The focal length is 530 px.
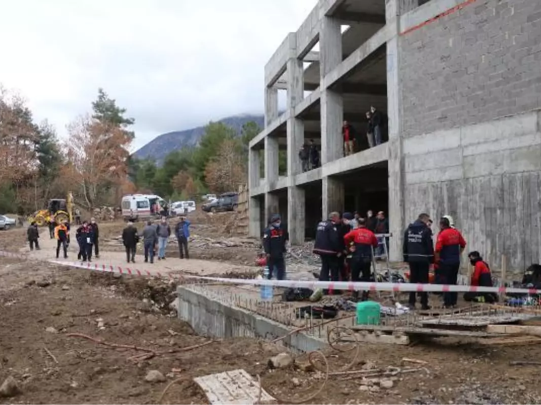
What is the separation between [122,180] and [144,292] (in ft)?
149

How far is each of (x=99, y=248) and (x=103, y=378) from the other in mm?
19967

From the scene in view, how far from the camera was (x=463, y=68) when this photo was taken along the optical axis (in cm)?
1296

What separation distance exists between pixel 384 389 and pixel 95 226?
15.5 metres

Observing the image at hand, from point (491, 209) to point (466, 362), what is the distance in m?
7.58

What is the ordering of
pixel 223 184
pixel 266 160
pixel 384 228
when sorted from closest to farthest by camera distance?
pixel 384 228
pixel 266 160
pixel 223 184

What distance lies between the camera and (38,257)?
20.4m

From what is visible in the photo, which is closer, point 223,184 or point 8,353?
point 8,353

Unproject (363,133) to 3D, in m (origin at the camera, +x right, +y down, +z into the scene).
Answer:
(5.18, -3.86, 29.76)

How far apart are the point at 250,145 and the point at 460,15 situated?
71.7 feet

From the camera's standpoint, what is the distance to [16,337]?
26.2ft

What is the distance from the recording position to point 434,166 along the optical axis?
13802 millimetres

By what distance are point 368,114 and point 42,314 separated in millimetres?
12071

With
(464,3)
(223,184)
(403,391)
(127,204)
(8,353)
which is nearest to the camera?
(403,391)

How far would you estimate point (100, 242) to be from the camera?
2803 cm

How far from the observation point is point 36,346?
24.4 feet

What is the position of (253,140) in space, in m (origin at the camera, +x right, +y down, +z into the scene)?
(-1.04, -3.85, 33.11)

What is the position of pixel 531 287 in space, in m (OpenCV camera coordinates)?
(4.27, 1.39, 8.71)

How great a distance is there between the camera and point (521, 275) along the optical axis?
1135 centimetres

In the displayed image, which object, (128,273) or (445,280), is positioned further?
(128,273)

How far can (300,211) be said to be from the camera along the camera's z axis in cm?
2516

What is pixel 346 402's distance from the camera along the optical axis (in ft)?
14.8

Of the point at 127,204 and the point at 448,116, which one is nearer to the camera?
the point at 448,116
